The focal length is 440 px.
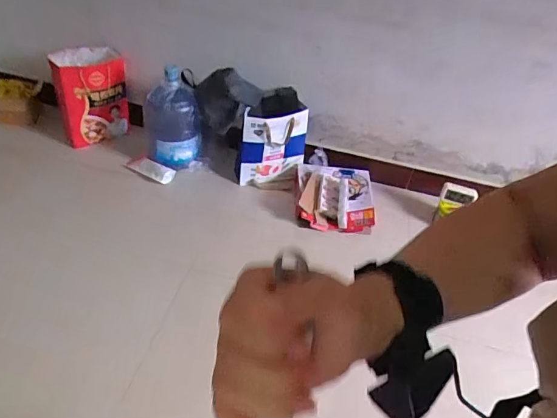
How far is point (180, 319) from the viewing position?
5.084 feet

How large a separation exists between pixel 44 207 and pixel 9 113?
507 mm

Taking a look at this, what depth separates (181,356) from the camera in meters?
1.52

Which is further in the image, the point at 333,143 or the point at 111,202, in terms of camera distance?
the point at 333,143

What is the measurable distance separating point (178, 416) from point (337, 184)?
1087mm

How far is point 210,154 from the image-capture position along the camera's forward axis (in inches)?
74.80

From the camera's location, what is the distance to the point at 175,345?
1.53 m

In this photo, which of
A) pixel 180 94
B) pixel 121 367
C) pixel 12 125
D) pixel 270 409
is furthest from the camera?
pixel 12 125

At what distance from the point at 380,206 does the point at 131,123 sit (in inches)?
46.12

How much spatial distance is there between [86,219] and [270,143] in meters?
0.82

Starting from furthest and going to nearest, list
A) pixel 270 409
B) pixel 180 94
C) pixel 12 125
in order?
pixel 12 125 > pixel 180 94 > pixel 270 409

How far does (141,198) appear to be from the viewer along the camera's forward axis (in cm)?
178.1

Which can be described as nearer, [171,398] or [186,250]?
[171,398]

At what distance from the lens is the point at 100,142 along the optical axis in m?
1.96

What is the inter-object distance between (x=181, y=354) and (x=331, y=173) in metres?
0.98

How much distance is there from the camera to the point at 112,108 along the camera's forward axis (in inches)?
73.40

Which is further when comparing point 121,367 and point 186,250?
point 186,250

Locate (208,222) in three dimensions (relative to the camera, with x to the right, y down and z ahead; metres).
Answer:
(-0.298, 0.057, 1.872)

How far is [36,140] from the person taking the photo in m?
1.78

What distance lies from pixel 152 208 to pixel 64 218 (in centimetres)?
33.4

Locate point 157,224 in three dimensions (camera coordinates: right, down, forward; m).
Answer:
(-0.501, 0.065, 1.798)

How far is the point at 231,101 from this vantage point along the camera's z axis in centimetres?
171.6

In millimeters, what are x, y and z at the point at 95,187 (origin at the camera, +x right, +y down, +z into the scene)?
(-749, -90, 1770)
